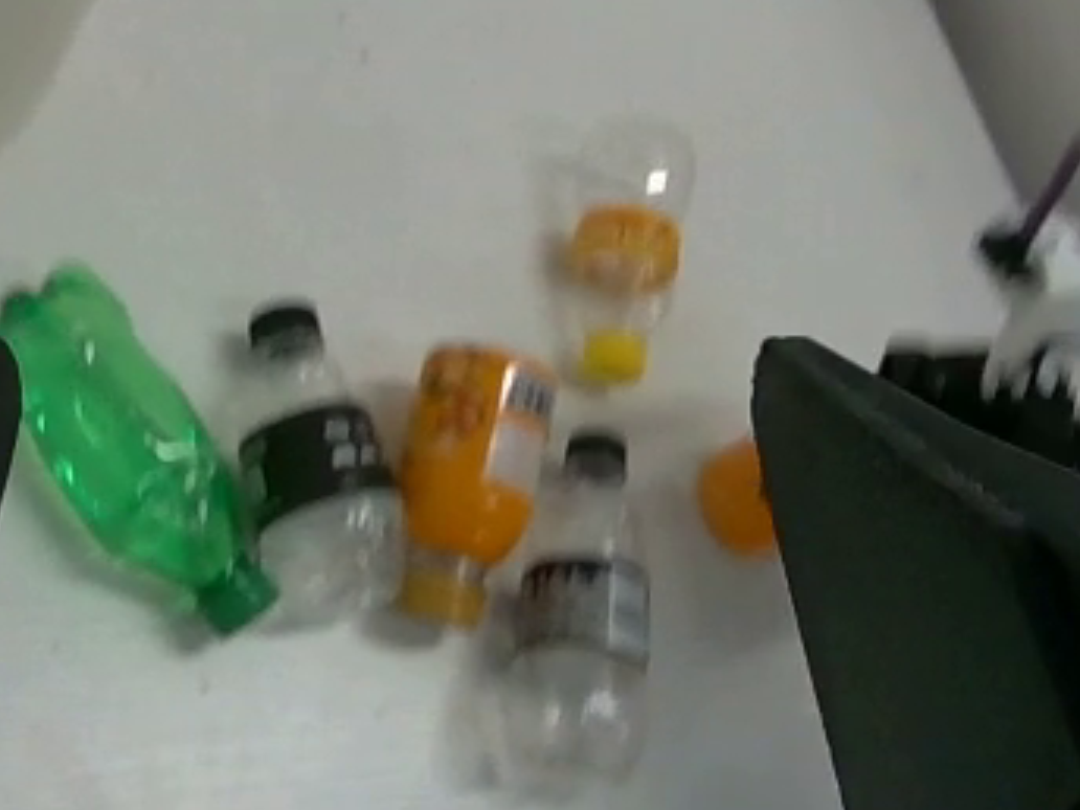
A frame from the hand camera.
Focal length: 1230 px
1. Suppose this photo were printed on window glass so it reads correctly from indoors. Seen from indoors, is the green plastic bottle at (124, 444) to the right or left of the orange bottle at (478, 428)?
left
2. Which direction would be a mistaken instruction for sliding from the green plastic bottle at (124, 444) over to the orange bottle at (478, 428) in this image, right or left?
left
